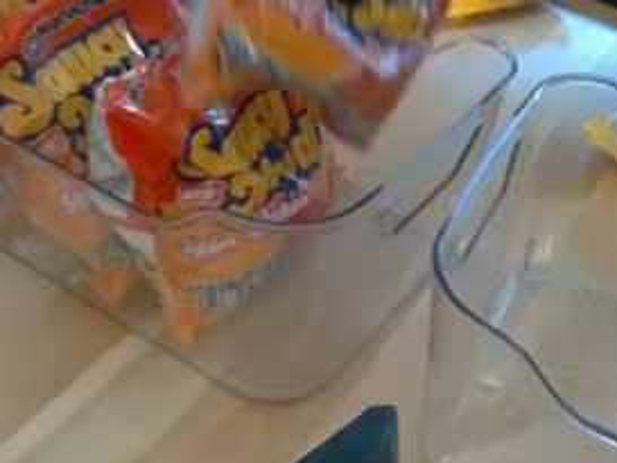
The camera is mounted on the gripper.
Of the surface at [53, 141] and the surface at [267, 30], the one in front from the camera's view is the surface at [267, 30].
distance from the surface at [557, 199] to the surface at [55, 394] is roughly 28.1 cm
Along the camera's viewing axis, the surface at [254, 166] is 30.5 cm out.
